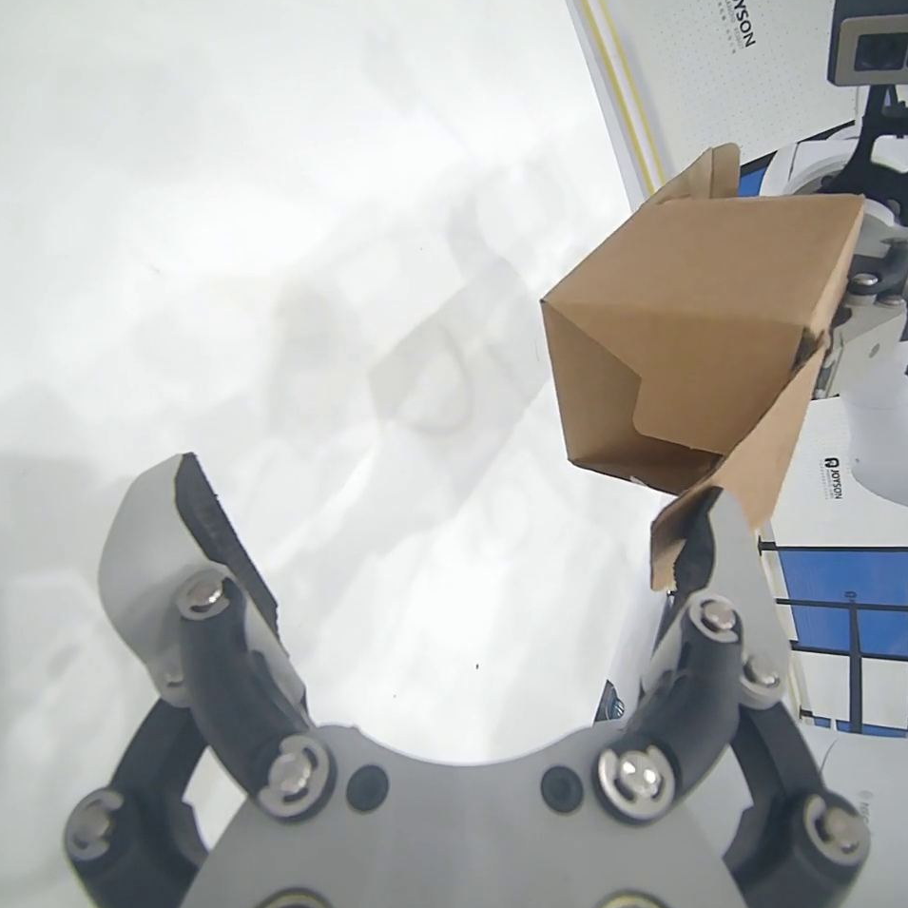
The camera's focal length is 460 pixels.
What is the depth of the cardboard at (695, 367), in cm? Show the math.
Physical span ≈ 8.0 cm
Edges: (544, 319), (806, 402)
Span in pixels = √((806 - 544)² + (402 - 319)²) = 275 px
Distance from the camera = focal length · physical span / span in pixels = 460 · 8.0 / 275 = 13.4 cm
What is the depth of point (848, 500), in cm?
298.5
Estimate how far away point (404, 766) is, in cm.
5.8
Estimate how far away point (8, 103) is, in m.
0.127
